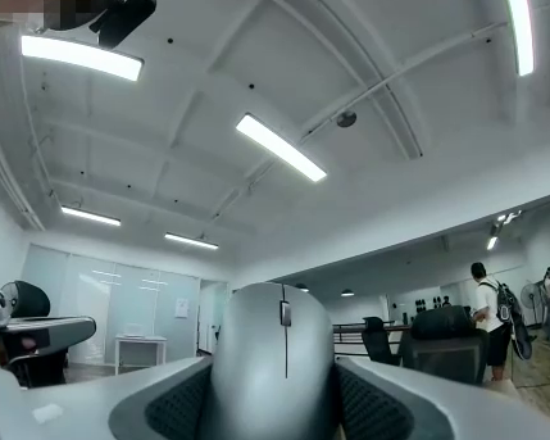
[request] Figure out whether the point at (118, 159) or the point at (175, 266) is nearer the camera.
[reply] The point at (118, 159).
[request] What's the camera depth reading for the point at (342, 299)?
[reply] 5.55 metres.
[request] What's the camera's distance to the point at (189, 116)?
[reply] 2.67 metres.
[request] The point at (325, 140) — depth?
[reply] 2.98 metres.
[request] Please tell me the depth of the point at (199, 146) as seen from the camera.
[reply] 3.19 metres.
